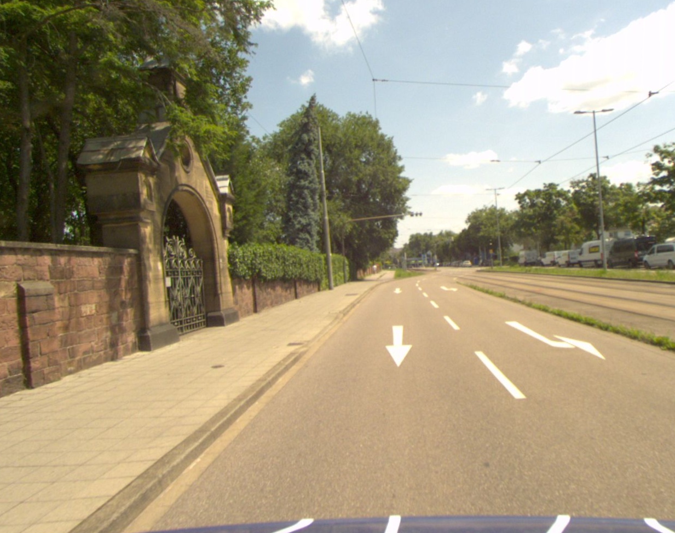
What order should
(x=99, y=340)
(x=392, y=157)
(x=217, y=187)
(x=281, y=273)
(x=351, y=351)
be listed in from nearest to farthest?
(x=99, y=340) → (x=351, y=351) → (x=217, y=187) → (x=281, y=273) → (x=392, y=157)

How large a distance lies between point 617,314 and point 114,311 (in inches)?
450

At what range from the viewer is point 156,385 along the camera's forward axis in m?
7.40

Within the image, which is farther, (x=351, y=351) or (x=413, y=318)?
(x=413, y=318)

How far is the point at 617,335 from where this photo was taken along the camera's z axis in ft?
30.3

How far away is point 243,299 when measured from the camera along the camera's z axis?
16227 mm

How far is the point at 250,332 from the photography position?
42.5 ft

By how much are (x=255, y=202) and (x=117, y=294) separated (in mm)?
7624

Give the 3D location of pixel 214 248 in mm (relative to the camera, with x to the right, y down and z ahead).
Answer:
(-3194, -485, 13885)

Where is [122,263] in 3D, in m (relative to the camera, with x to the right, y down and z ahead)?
(-3.82, -0.05, 9.58)

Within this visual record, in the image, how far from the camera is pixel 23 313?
7.01m

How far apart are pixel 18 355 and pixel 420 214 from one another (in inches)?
1503

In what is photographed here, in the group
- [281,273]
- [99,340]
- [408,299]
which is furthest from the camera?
[408,299]

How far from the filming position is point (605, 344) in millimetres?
8667

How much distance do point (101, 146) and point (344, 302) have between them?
1301cm

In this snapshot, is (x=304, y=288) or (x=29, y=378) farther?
(x=304, y=288)

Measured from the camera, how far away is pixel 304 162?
38.2 metres

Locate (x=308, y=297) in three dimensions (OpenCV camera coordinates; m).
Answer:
(-1.32, 1.60, 25.86)

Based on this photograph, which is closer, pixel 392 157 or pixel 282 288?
pixel 282 288

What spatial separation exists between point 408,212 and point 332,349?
41.4 metres

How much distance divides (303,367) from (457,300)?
12792 mm

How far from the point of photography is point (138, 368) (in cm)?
892

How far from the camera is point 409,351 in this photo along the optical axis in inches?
357
